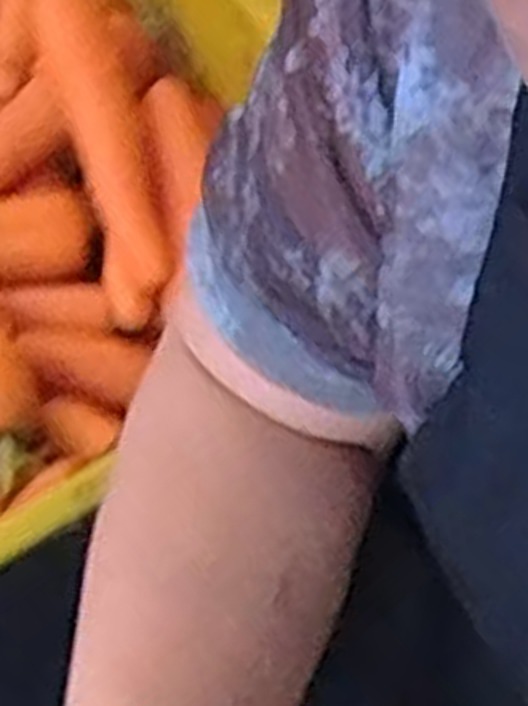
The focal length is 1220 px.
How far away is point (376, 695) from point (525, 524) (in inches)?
6.39

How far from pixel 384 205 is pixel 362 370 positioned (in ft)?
0.21

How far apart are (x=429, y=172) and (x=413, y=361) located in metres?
0.07

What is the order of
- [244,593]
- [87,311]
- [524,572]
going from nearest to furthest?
1. [524,572]
2. [244,593]
3. [87,311]

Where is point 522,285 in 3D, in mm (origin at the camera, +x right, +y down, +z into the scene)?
(59, -15, 287)

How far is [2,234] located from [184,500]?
1.328 ft

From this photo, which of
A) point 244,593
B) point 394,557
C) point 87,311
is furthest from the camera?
point 87,311

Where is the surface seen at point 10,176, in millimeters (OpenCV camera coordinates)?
(-161, -112, 769)

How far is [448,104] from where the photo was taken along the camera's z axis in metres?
0.28

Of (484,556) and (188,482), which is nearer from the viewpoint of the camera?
(484,556)

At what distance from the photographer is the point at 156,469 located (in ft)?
1.30

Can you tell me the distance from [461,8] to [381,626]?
269 millimetres

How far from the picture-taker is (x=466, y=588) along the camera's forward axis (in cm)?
37.1

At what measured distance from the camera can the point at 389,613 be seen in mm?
468

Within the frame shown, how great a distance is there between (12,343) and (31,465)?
0.09 meters

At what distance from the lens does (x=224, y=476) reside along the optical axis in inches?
15.42

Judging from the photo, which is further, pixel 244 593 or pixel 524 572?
pixel 244 593

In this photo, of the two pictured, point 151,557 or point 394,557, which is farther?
point 394,557

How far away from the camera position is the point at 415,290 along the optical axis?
1.037 feet

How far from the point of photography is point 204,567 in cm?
37.8

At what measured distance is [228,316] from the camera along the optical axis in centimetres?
38.2

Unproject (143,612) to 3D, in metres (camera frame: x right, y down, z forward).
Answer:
(-0.038, 0.081, 0.374)

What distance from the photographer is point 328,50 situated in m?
0.31
